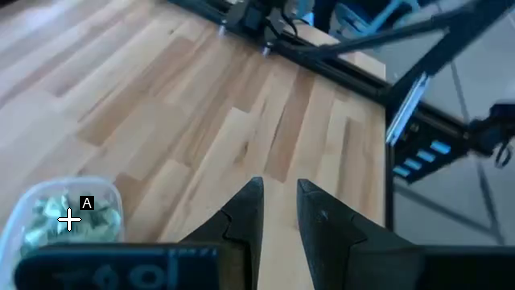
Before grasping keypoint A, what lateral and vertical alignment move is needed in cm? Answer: Left 20 centimetres and down 10 centimetres.
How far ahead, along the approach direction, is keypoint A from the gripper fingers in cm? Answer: About 12 centimetres.
